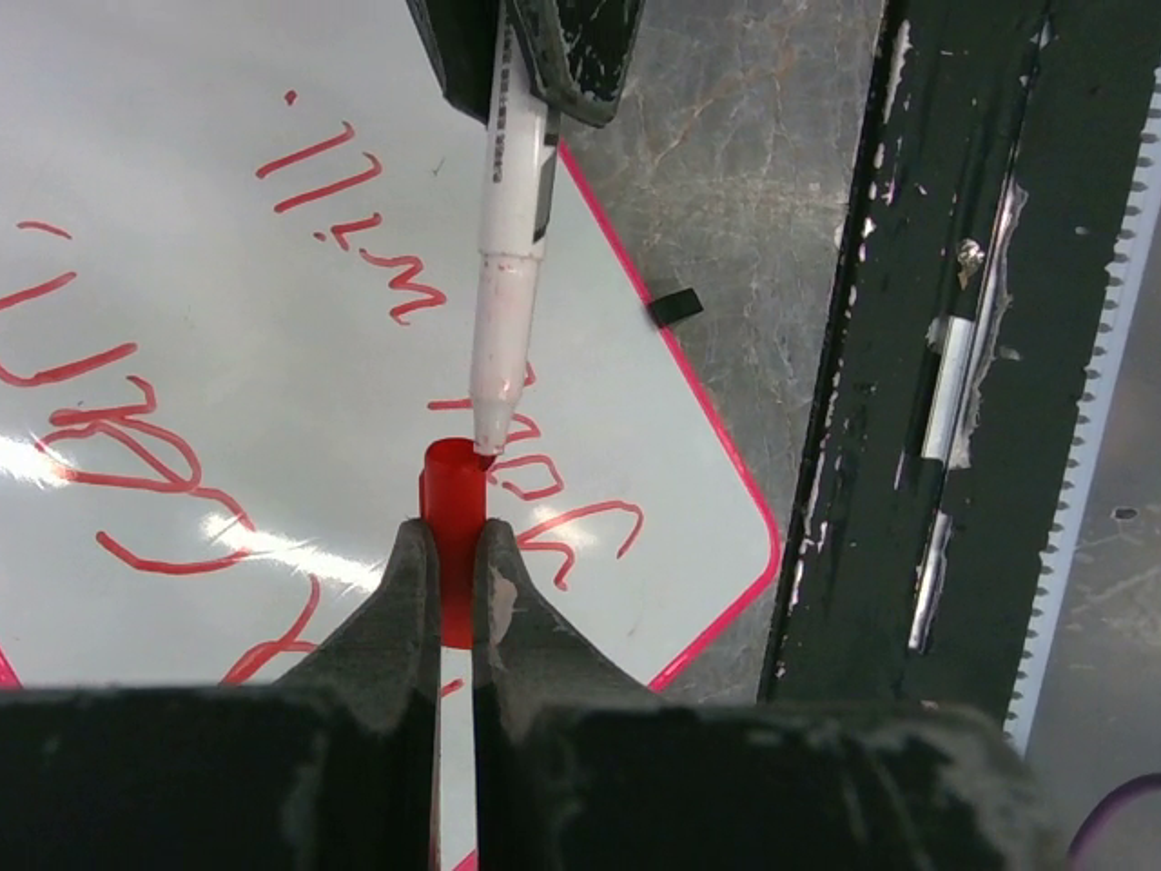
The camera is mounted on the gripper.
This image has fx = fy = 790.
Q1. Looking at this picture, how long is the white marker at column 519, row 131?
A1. Looks like 0.054 m.

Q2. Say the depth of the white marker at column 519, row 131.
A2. Roughly 0.106 m from the viewpoint.

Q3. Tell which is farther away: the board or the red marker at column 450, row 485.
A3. The board is deeper.

